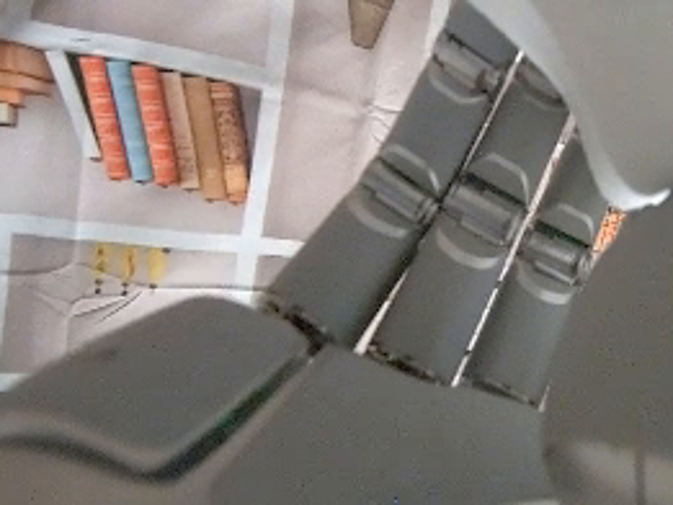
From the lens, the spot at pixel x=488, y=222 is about 92 mm away.
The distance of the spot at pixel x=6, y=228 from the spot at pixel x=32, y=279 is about 48 mm.
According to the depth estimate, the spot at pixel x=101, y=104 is 611 mm from the camera.
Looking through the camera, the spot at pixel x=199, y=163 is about 634 mm away.
